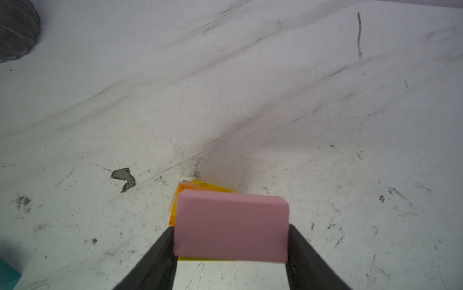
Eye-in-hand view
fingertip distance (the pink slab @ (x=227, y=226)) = 1.5 cm
